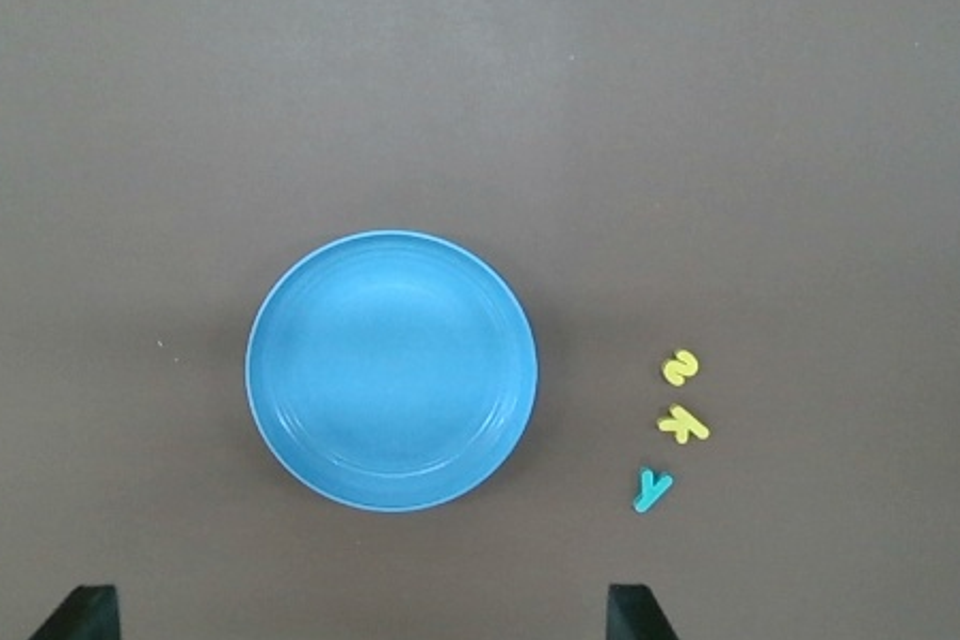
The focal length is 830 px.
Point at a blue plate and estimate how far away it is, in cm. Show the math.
Pixel: (391, 355)
Edges: (246, 371), (536, 371)
Size in pixels = 536 - 246 = 290 px
Actual size ≈ 19.8 cm
Distance from the camera = focal length × actual size / size in pixels = 830 × 19.8 / 290 = 56.7 cm
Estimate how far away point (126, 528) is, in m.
0.60
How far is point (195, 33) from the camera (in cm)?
54.9
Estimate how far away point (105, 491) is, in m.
0.60
